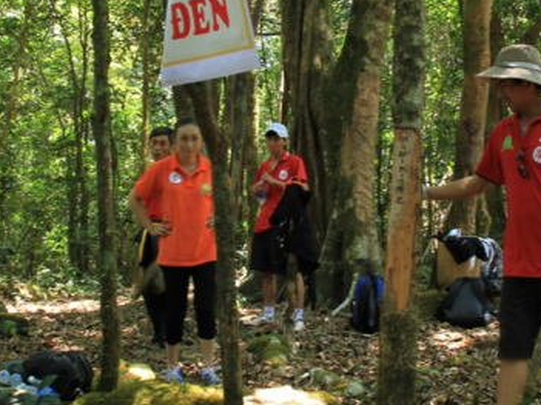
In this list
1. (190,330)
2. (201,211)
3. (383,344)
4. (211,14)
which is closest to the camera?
(211,14)

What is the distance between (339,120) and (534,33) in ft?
18.1

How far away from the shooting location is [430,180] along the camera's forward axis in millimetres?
19851

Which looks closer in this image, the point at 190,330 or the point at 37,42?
the point at 190,330

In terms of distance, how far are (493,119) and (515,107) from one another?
9.23 metres

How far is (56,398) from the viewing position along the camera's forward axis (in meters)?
4.98

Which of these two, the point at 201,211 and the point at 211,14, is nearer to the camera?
the point at 211,14

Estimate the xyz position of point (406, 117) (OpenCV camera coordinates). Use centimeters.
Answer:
(73, -46, 406)

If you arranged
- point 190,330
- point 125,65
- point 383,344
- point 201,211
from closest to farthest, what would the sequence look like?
point 383,344 → point 201,211 → point 190,330 → point 125,65

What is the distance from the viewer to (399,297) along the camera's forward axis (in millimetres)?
4107

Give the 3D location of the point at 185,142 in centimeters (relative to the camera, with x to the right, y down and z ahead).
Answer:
(-62, -44, 552)

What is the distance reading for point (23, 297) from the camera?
37.6 feet

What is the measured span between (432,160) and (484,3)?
920 cm

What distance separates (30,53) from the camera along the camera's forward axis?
15.6 metres

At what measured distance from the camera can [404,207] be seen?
4072 millimetres

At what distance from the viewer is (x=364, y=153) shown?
812cm

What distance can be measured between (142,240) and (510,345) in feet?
12.6

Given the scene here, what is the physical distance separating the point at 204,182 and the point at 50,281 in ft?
27.2

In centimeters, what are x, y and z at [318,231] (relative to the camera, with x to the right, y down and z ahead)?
(61, 37, 954)

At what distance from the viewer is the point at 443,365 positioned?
6.10 m

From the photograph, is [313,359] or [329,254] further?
[329,254]

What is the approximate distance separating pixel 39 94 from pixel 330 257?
11028mm

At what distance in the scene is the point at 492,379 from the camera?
18.3 ft
